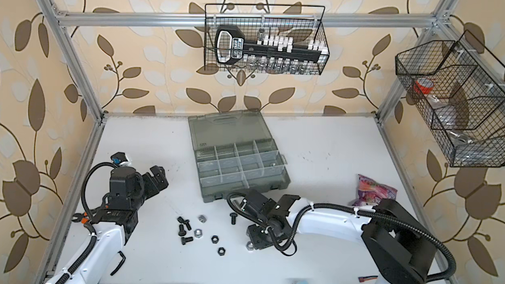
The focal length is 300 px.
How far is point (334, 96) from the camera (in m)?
1.193
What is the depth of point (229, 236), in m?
0.908
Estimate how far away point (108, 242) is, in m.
0.551
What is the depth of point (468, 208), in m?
0.842
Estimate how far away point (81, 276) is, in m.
0.462
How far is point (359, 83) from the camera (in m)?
1.142
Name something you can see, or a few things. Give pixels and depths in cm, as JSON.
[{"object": "socket set rail", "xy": [265, 53], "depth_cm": 85.8}]
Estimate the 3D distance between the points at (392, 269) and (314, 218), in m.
0.158
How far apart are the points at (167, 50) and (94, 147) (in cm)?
47.1
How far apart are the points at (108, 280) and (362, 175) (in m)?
0.870
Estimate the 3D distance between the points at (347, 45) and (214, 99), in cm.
52.3
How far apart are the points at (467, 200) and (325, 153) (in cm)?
42.4
